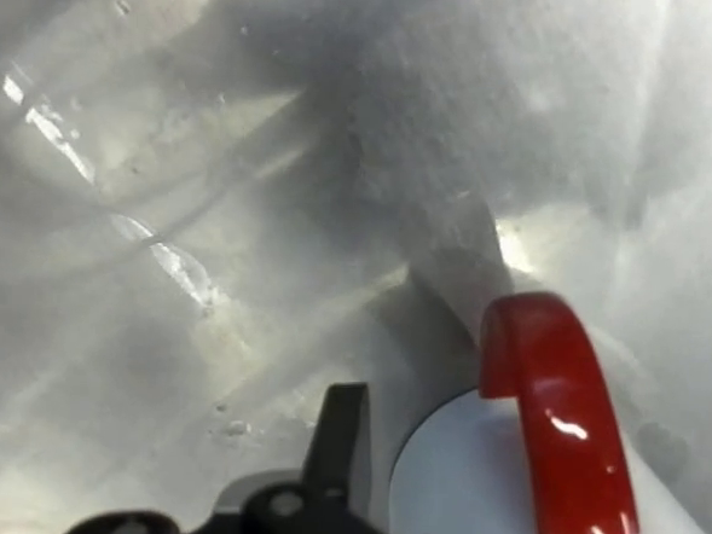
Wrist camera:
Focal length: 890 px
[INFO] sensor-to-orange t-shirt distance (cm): not in frame
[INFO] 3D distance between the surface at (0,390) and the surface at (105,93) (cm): 8.4
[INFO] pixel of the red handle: (572,429)
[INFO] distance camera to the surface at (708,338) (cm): 23.9
